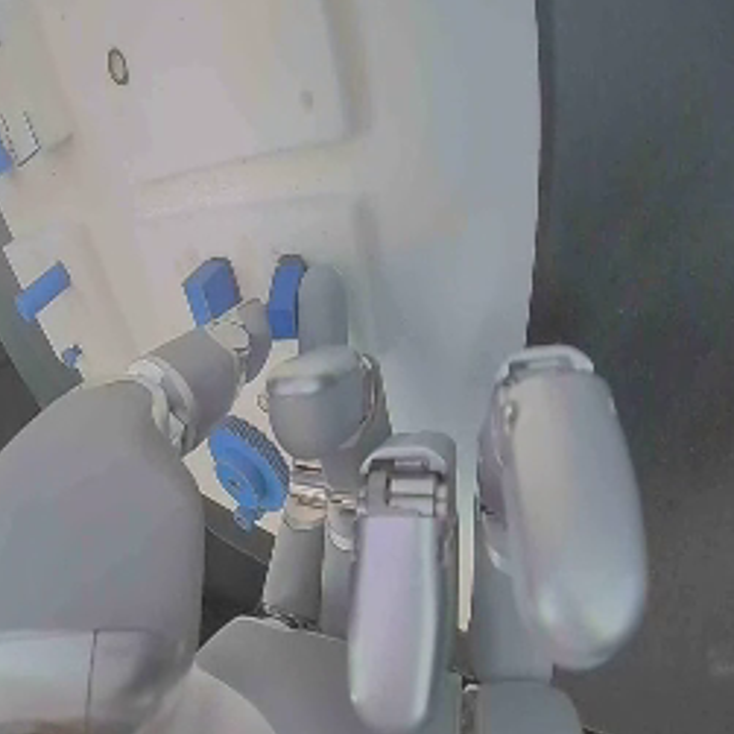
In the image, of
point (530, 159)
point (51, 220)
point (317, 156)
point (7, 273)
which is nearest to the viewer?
point (530, 159)

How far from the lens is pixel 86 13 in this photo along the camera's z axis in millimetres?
108

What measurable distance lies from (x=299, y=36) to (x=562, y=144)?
0.239 ft

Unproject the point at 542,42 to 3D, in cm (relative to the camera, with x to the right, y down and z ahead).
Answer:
(4.7, -6.3, 8.5)

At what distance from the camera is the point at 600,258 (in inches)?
4.24

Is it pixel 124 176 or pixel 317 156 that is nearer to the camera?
pixel 317 156

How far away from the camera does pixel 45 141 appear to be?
0.453 feet

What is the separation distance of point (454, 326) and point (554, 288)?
33 millimetres

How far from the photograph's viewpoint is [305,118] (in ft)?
0.346

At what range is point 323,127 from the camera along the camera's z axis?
0.105m

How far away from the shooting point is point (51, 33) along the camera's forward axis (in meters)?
0.120

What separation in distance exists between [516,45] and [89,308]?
25.5 cm

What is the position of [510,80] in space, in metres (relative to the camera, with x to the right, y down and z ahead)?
(0.038, -0.056, 0.089)

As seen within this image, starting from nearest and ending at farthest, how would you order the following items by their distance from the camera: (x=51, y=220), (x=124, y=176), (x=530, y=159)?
1. (x=530, y=159)
2. (x=124, y=176)
3. (x=51, y=220)

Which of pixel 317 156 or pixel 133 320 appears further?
pixel 133 320

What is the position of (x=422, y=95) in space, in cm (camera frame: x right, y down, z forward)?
(1.7, -5.7, 9.8)

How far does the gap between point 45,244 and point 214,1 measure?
0.662 feet

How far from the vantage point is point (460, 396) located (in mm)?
144

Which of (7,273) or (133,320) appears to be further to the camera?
(7,273)

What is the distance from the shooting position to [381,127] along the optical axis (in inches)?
4.20

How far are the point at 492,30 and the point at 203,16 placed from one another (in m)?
0.082

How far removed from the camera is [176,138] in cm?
12.5

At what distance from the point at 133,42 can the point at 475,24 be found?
11.4cm
